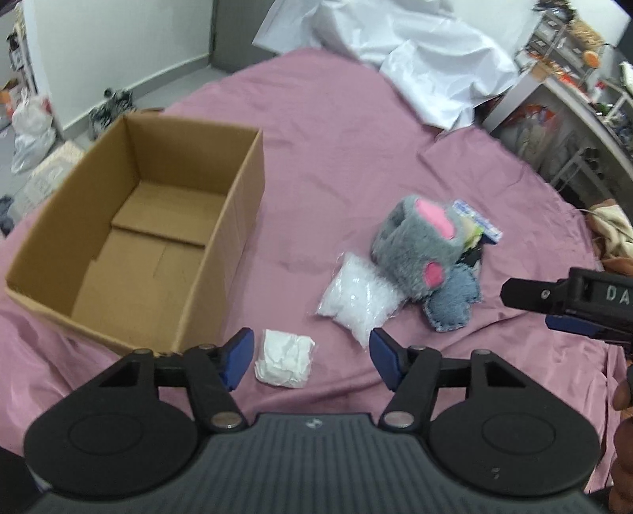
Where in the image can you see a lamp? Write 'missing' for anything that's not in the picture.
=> missing
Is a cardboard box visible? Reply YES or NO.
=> YES.
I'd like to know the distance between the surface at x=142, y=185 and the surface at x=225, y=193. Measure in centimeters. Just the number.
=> 10.3
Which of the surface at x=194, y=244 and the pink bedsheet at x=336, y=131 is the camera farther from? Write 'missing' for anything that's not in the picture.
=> pink bedsheet at x=336, y=131
